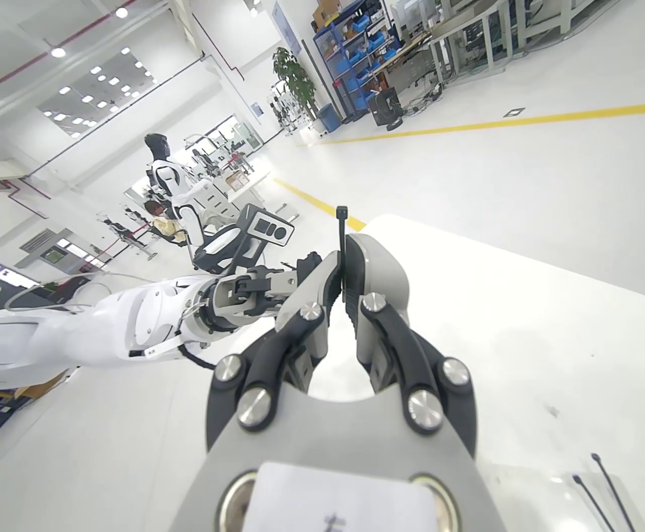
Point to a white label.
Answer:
(342, 504)

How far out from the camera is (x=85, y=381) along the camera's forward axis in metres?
2.522

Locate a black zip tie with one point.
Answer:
(342, 234)

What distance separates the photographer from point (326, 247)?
2019 mm

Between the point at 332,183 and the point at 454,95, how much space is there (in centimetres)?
194.7

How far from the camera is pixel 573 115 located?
154.3 cm

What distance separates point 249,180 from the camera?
2.732m

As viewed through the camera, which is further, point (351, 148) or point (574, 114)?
point (351, 148)

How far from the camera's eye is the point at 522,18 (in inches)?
100.16

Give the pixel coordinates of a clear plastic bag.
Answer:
(524, 476)

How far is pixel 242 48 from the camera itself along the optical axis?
560.9cm

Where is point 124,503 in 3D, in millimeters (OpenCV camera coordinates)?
(-1223, 1432, 1239)

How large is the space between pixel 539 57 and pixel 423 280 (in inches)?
137.40

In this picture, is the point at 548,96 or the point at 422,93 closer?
the point at 548,96

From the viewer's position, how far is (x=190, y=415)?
1482 mm

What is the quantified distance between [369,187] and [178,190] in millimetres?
2037

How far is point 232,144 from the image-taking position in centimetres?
635.5

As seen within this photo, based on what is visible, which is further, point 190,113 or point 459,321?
point 190,113

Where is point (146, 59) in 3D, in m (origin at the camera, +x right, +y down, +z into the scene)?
(-4.652, -4.526, 5.353)

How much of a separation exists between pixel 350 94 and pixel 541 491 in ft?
18.543
